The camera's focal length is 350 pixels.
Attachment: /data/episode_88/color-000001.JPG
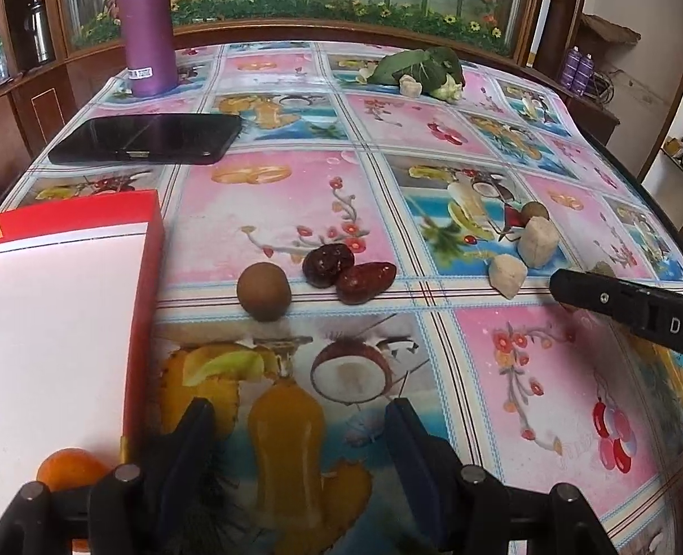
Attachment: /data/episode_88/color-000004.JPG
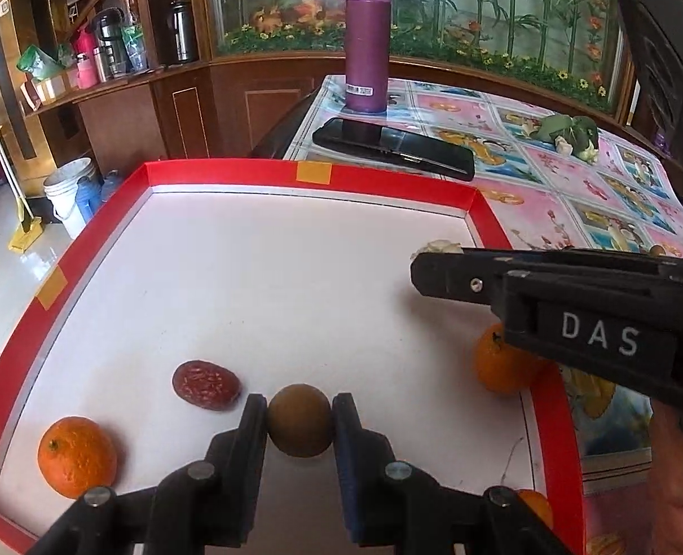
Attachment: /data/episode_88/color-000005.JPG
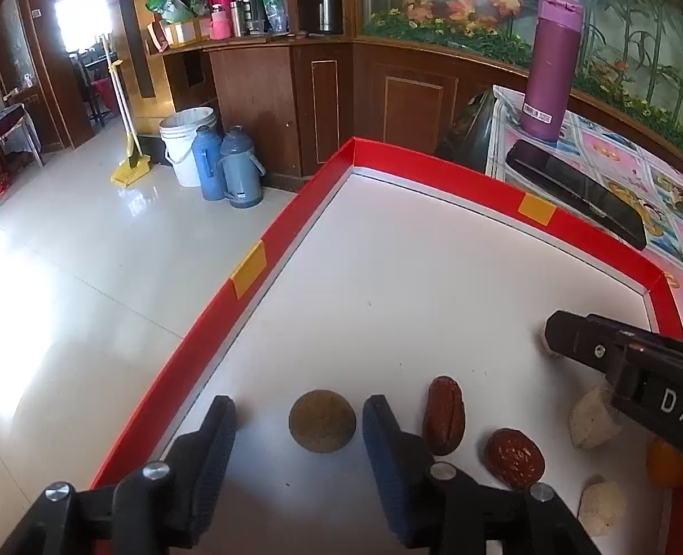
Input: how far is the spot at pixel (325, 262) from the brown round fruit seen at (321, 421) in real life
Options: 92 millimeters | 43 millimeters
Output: 92 millimeters
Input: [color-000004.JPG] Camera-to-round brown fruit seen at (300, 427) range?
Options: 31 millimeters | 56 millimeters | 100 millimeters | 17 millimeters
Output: 100 millimeters
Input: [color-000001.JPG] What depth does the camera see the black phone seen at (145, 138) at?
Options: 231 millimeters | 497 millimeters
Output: 231 millimeters
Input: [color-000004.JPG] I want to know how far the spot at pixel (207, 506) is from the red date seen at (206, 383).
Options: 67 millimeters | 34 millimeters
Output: 67 millimeters
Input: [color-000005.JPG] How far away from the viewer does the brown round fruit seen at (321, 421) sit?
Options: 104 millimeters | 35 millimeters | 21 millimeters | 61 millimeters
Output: 104 millimeters
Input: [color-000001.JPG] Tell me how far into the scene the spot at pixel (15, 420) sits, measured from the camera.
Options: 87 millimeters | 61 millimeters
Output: 87 millimeters
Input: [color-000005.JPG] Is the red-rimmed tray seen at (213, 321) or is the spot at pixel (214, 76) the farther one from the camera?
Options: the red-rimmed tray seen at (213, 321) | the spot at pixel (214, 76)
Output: the spot at pixel (214, 76)
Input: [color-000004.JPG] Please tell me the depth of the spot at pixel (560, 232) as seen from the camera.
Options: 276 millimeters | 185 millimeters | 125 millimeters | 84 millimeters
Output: 276 millimeters
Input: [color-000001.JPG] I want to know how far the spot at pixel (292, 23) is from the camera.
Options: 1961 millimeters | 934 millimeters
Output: 934 millimeters
